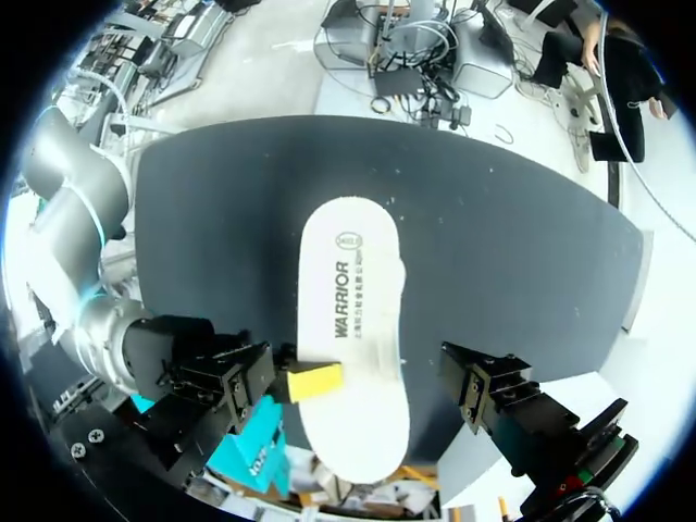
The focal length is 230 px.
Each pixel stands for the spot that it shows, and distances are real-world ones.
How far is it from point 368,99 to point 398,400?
3.386 feet

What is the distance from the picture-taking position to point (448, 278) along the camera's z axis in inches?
11.09

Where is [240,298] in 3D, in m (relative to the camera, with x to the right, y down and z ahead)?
(-0.182, 0.049, 0.332)

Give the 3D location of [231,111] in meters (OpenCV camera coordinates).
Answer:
(-0.696, -0.876, 0.929)

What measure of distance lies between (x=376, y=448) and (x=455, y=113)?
1.025 meters

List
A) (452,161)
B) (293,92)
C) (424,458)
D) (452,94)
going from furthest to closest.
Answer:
1. (293,92)
2. (452,94)
3. (424,458)
4. (452,161)

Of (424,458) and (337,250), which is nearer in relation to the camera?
(337,250)

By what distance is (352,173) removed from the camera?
26.5cm

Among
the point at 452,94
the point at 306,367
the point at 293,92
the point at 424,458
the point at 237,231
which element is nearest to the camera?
the point at 306,367

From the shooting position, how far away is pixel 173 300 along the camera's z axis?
0.364 meters

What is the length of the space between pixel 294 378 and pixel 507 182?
318mm

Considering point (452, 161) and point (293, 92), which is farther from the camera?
point (293, 92)

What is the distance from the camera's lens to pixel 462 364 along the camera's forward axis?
0.264ft

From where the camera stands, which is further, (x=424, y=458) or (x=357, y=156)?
(x=424, y=458)

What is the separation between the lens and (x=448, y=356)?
9.3 centimetres

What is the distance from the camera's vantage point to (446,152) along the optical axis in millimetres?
242

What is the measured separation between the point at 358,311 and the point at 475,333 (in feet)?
0.782

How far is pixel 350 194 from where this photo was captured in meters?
0.272

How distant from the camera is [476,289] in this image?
0.280 meters

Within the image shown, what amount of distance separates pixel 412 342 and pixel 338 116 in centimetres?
32.3

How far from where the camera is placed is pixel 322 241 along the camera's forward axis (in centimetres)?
14.7

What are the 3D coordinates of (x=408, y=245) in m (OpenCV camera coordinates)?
(0.066, -0.028, 0.278)

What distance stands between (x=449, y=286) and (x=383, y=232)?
179mm
